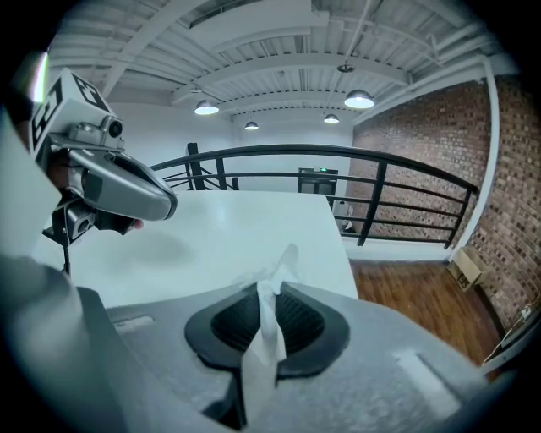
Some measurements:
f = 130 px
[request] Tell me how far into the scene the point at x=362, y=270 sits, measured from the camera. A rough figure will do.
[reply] 102 centimetres.
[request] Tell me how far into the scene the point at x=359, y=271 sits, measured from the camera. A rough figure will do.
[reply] 101 centimetres.
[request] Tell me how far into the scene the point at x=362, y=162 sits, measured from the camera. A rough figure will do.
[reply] 424 centimetres.
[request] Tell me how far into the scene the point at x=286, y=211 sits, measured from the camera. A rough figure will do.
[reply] 34 centimetres.
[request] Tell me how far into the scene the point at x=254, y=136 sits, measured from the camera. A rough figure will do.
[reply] 567 centimetres.
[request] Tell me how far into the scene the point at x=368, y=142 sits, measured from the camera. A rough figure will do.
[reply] 358 centimetres.
